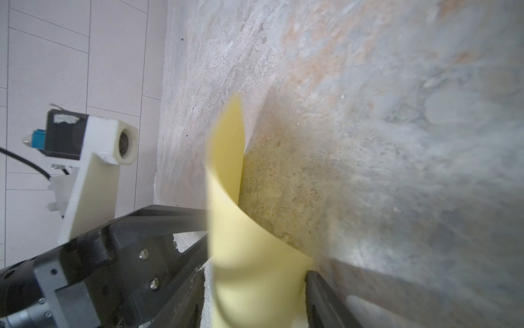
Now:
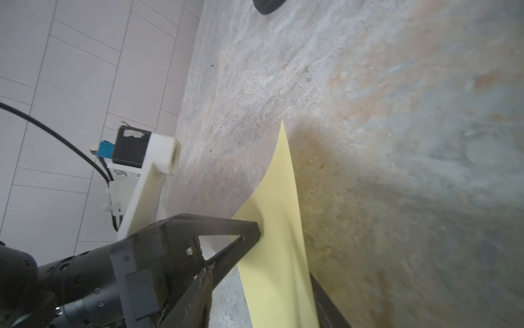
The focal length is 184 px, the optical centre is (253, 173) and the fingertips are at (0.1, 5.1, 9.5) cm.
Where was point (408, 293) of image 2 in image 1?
[359, 286]
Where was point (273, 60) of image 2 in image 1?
[232, 22]
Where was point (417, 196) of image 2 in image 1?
[370, 171]
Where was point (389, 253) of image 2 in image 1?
[341, 240]
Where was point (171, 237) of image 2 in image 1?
[117, 240]
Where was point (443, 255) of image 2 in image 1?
[396, 242]
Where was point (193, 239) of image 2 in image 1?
[153, 238]
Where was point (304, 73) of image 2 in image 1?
[260, 32]
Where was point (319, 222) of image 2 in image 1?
[278, 207]
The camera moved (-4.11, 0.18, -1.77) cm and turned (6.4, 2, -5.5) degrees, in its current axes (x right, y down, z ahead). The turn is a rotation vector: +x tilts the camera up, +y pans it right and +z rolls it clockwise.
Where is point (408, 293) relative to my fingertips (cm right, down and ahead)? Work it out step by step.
In image 1: (359, 286)
Lens distortion: small
With the camera's turn undone = (359, 286) rotated by (-6.4, -2, 5.5) degrees = (346, 324)
Shift in x = 346 − 408 = -62 px
Pixels from centre = 346 − 253 = 93 px
Depth = (focal length × move right − pixels from centre × move ahead) ÷ shift = (184 × (-4.11) − 93 × (-1.77)) ÷ (-62) = (-756.24 − (-164.61)) ÷ (-62) = -591.63 ÷ (-62) = 9.5 cm
Right of the camera ≈ 8.1 cm
Down from the camera ≈ 5.8 cm
From the fingertips = (right, down, depth) − fingertips = (8.1, 5.8, 9.5) − (0.1, 5.1, 9.5) = (8.0, 0.7, 0.0) cm
Between the fingers? no
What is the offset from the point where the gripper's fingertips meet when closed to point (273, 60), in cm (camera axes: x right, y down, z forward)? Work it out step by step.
In image 1: (232, 22)
Lens distortion: small
With the camera's turn undone = (232, 22) rotated by (-6.4, -2, 5.5) degrees = (240, 52)
Shift in x = 240 − 273 = -33 px
Pixels from centre = 240 − 253 = -13 px
Depth = (focal length × move right − pixels from centre × move ahead) ÷ shift = (184 × (-4.11) − (-13) × (-1.77)) ÷ (-33) = (-756.24 − 23.01) ÷ (-33) = -779.25 ÷ (-33) = 23.6 cm
Right of the camera ≈ 2.6 cm
Down from the camera ≈ -13.5 cm
From the fingertips = (right, down, depth) − fingertips = (2.6, -13.5, 23.6) − (0.1, 5.1, 9.5) = (2.5, -18.6, 14.1) cm
Between the fingers? no
